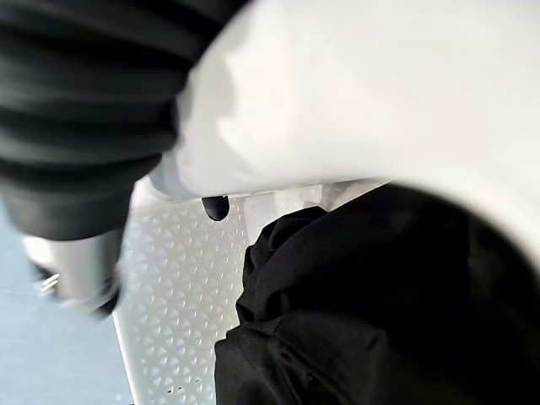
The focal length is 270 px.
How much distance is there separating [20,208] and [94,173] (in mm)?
22

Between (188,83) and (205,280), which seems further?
(205,280)

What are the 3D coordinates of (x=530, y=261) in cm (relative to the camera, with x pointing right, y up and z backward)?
(6.4, -1.1, -6.2)

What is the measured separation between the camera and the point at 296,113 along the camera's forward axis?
6.5 centimetres

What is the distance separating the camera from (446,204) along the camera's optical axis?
105mm

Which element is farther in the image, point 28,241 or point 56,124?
point 28,241

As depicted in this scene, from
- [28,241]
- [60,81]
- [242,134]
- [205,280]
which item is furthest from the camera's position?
[205,280]

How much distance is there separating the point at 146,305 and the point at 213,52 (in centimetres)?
16.7

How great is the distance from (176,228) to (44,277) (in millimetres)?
78

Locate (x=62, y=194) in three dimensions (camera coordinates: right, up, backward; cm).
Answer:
(-5.9, 0.6, -8.2)

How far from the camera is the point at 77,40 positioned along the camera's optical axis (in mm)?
55

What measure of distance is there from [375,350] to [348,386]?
0.015 meters

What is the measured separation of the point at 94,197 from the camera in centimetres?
8.6

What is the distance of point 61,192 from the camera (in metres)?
0.081

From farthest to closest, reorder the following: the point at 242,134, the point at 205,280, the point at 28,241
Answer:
the point at 205,280 → the point at 28,241 → the point at 242,134

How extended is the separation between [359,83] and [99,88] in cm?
5.7

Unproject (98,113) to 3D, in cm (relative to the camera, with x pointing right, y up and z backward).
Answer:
(-3.6, 2.3, -6.1)

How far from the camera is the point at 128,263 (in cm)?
15.7

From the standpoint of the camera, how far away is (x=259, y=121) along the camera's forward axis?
7.0 cm

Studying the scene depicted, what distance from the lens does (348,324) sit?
9.9 cm

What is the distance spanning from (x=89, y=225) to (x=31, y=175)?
20 mm

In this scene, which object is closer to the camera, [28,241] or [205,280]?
[28,241]

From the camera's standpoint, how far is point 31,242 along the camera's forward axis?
4.93 inches
